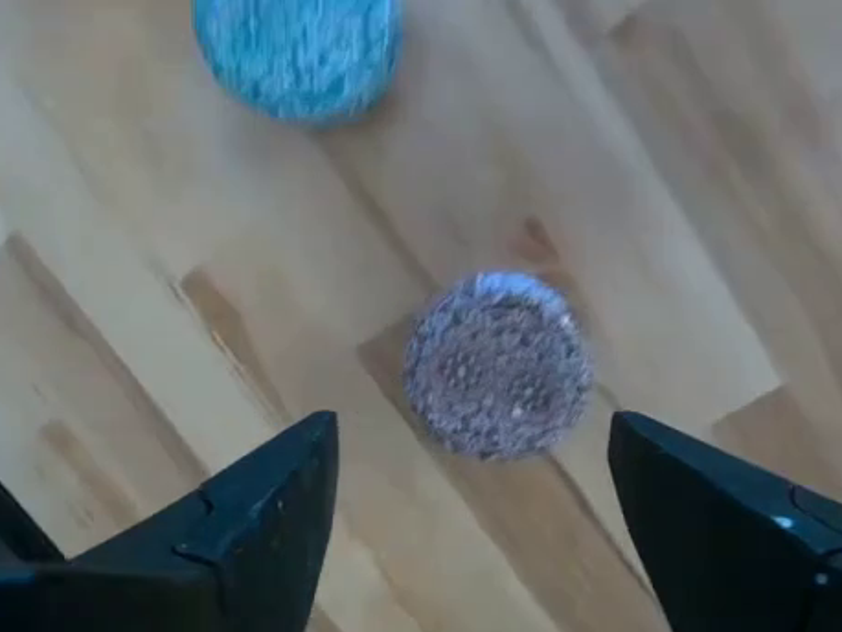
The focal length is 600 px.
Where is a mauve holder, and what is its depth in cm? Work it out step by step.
Location: (499, 362)
Edges: (405, 365), (591, 365)
Span in the image = 591 - 405 = 186 px
True span ≈ 6.0 cm
Depth = focal length · true span / span in the image = 600 · 6.0 / 186 = 19.4 cm
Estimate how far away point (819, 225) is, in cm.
20.3
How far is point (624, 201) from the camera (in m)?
0.210
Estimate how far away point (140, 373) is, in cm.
25.5
